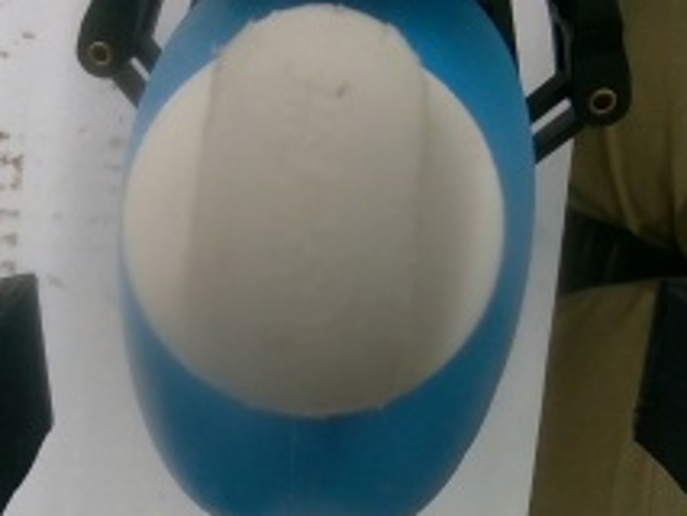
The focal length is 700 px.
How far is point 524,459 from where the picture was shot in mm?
298

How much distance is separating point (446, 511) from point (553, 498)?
0.493 feet

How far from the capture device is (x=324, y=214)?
2.98 inches

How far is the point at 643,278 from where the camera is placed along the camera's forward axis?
1.550 feet

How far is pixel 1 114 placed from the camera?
0.906 feet

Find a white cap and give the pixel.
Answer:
(314, 198)

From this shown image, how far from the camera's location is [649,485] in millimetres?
391

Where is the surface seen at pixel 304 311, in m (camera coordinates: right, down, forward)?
(-0.004, 0.006, 0.077)

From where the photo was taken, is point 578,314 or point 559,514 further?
point 578,314

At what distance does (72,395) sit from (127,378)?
0.081 ft

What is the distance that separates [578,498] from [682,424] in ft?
1.150

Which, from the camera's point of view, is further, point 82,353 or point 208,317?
point 82,353

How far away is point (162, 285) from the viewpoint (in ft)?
0.257

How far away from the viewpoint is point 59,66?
276 mm

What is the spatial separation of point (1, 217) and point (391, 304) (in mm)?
250

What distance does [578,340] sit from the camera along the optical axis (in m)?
0.435

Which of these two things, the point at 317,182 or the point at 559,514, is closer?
the point at 317,182

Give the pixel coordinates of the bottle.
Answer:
[320, 482]

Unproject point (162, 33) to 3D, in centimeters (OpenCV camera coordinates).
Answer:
(-7.3, -9.1, 27.7)
